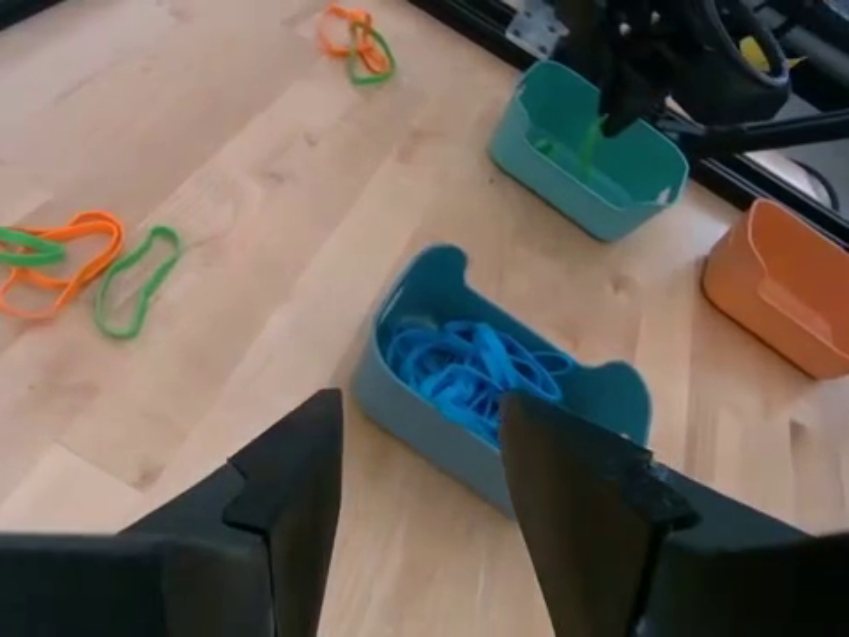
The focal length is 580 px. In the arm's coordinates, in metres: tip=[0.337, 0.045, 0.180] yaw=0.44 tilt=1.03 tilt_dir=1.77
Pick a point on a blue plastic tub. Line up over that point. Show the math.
Blue plastic tub: at (428, 298)
Spot straight below the gripper: (241, 604)
Offset right in the image ≈ 0.085 m
Offset up in the image ≈ 0.169 m
Image right, in the arm's axes = (cos(yaw), sin(yaw)) = (cos(0.44), sin(0.44)) = (0.905, 0.426)
Image up, in the arm's axes = (-sin(yaw), cos(yaw)) = (-0.426, 0.905)
Move = offset right × image right + offset up × image up = 0.085 × (0.905, 0.426) + 0.169 × (-0.426, 0.905) = (0.005, 0.189) m
Goal = tip + move = (0.337, 0.045) + (0.005, 0.189) = (0.342, 0.234) m
Distance to move = √(0.005² + 0.189²) = 0.189 m
Lined up before moving (within 0.02 m)? 0.189 ≥ 0.02, so no
